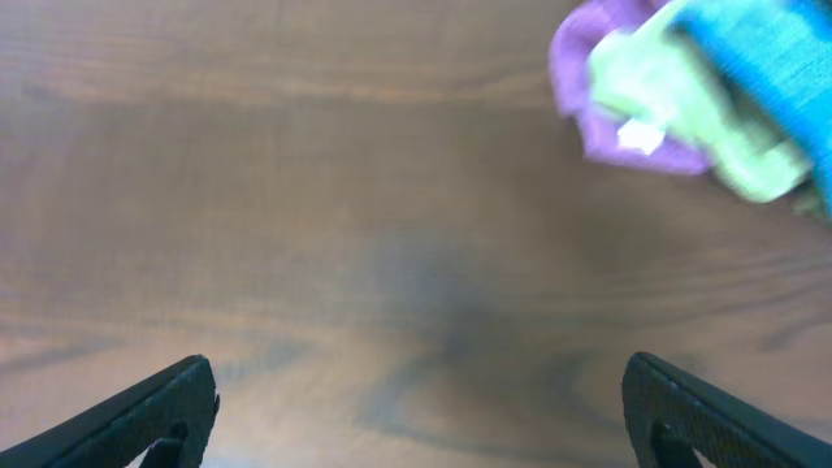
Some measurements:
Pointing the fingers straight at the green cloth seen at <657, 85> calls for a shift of 14.9 cm to the right and 4.7 cm up.
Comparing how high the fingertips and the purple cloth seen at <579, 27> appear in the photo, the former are lower.
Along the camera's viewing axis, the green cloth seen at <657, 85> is 25.7 cm out.
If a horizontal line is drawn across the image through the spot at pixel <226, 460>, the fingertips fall above it.
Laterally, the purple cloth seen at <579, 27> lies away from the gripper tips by 12.0 cm to the right.
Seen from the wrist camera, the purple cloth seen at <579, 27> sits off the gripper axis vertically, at 8.0 cm up.
